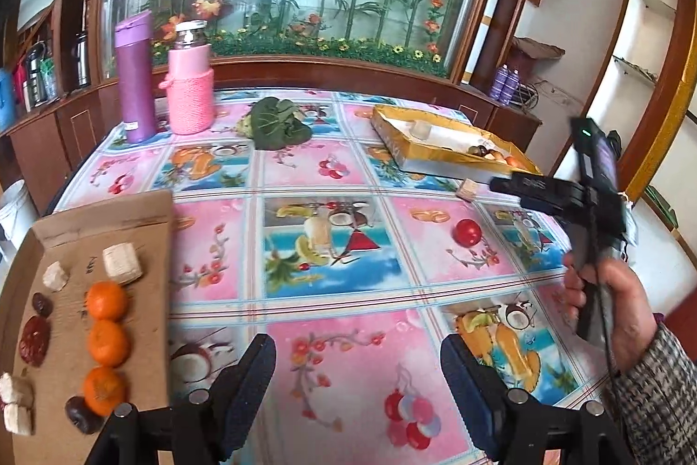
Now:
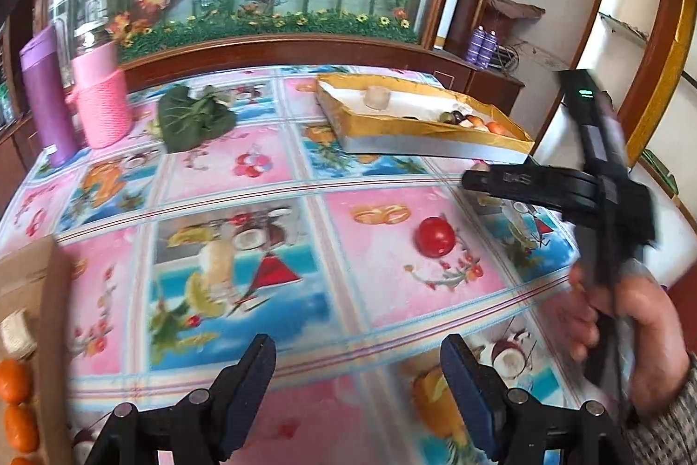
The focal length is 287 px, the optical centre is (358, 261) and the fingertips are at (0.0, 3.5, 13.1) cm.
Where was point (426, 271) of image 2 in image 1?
[461, 254]
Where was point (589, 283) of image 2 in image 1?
[579, 265]
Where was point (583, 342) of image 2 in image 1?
[574, 304]
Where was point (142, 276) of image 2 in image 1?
[254, 234]
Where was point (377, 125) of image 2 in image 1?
[427, 152]
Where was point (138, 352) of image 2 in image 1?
[254, 285]
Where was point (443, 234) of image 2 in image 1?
[473, 230]
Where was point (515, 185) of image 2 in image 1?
[532, 188]
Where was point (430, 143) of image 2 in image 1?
[463, 170]
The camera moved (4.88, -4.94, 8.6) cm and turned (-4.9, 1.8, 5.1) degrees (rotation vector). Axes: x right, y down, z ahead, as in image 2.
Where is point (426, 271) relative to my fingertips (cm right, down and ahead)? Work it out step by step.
Match in image 1: (461, 254)
Lens distortion: small
Without the rotation = (461, 254) rotated by (4.9, -1.8, -5.1) degrees = (450, 221)
Parallax in y = 221 − 271 = -50 px
Pixels from centre = 221 − 261 = -40 px
Depth = (focal length × move down − pixels from centre × move ahead) ÷ parallax = (287 × (-4.94) − (-40) × 8.6) ÷ (-50) = (-1417.78 − (-344)) ÷ (-50) = -1073.78 ÷ (-50) = 21.5 cm
Right of the camera ≈ 5.3 cm
Down from the camera ≈ 0.8 cm
From the fingertips = (right, down, depth) − fingertips = (5.3, 0.8, 21.5) − (0.0, 3.5, 13.1) = (5.3, -2.7, 8.4) cm
Between the fingers? no
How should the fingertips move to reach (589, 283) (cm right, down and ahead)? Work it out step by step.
Match in image 1: (579, 265)
Lens distortion: too large to triangulate
Estimated depth ≈ 14.3 cm
Right of the camera ≈ 15.2 cm
Down from the camera ≈ 1.4 cm
From the fingertips = (right, down, depth) − fingertips = (15.2, 1.4, 14.3) − (0.0, 3.5, 13.1) = (15.2, -2.1, 1.2) cm
Between the fingers? no
